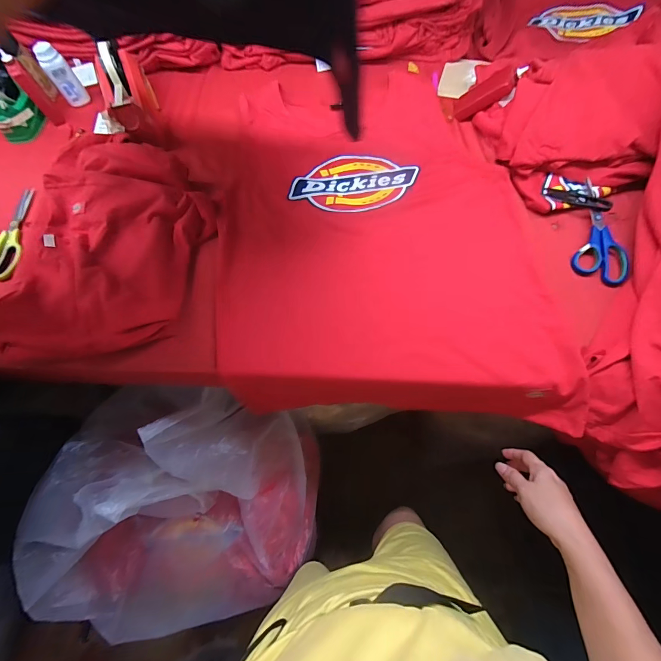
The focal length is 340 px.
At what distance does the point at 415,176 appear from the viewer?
23.52 inches

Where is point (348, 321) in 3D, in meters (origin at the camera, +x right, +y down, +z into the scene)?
(0.030, -0.015, 0.547)

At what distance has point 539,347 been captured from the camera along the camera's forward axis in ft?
1.584

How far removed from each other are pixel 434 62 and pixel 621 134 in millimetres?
413

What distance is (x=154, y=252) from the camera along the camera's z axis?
20.74 inches

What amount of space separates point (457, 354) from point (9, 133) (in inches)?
36.84

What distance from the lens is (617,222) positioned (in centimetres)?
53.7

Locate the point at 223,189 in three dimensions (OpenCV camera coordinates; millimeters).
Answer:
(-190, -250, 596)

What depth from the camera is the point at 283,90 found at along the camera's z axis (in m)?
0.666

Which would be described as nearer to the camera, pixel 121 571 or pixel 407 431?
pixel 121 571

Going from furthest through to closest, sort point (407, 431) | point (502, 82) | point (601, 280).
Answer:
point (407, 431)
point (502, 82)
point (601, 280)

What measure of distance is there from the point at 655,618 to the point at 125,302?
124.4cm

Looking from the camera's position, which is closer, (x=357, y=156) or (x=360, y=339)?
(x=360, y=339)

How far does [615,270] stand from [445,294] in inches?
9.74

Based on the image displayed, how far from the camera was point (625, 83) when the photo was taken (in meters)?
0.523

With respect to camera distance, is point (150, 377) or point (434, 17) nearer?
point (150, 377)

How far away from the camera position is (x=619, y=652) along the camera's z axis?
29.6 cm

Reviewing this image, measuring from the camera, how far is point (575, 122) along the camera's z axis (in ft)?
1.747

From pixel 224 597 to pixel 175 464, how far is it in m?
0.283

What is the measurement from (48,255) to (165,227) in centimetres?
17.8

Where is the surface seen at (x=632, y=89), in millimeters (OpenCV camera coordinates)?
(465, -372, 518)

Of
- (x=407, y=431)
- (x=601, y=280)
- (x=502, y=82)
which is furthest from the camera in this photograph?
(x=407, y=431)

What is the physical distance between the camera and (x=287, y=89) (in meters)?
0.666
